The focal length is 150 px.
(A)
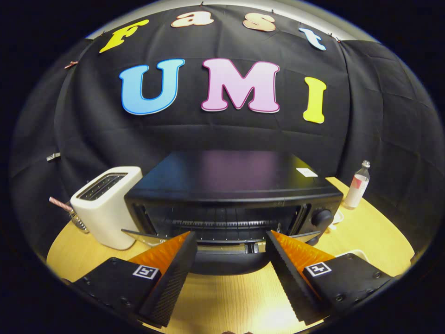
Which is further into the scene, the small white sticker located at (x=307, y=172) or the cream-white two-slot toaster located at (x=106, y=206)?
The small white sticker sits farther back.
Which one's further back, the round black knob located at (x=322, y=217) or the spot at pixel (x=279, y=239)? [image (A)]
The round black knob located at (x=322, y=217) sits farther back.
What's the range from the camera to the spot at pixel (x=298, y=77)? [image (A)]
The spot at pixel (x=298, y=77) sits about 23.5 inches away.
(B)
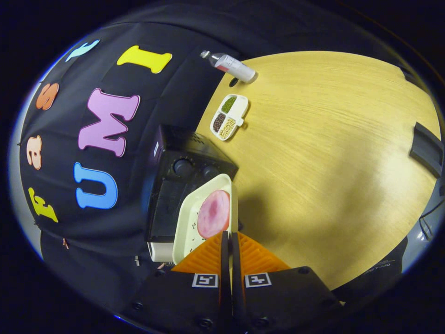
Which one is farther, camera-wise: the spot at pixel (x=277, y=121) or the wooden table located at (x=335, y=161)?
The spot at pixel (x=277, y=121) is farther.
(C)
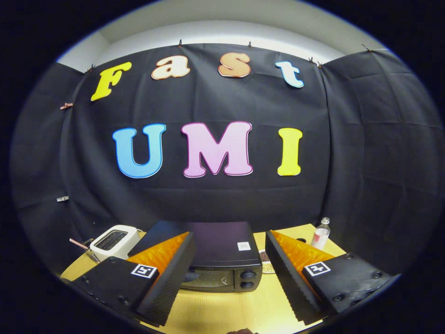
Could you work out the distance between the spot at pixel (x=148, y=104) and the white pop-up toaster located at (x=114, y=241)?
31.9 inches
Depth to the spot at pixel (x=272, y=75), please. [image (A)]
Its depth is about 22.9 inches.
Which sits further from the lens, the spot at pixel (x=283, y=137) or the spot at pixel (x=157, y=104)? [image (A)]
I'd go with the spot at pixel (x=283, y=137).
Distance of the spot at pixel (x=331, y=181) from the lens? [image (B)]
That's 7.4 inches.
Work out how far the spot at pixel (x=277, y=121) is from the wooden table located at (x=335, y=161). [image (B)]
Around 6.5 inches, point to point.
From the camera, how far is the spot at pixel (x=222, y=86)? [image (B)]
Approximately 22.3 inches.
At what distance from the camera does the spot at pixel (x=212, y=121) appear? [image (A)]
It's about 25.1 inches away.
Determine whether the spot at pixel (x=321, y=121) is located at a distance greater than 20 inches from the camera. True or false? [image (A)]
true
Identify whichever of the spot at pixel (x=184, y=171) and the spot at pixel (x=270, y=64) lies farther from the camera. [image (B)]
It would be the spot at pixel (x=270, y=64).
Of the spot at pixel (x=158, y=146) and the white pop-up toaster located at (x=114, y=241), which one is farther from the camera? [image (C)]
That would be the spot at pixel (x=158, y=146).
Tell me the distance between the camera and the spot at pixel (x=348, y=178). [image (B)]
Approximately 6.5 inches.
